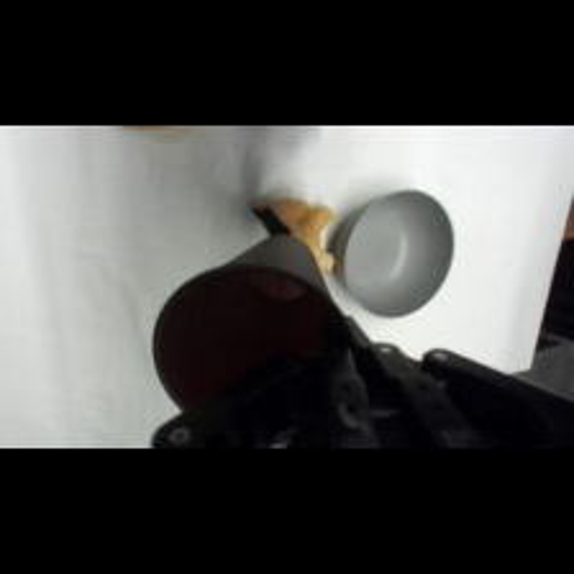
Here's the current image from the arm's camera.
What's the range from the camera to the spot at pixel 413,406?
8.1 centimetres
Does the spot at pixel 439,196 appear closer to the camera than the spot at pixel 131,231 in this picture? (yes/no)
no
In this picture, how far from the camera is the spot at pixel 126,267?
36.4 centimetres
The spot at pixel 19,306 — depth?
33.9 centimetres
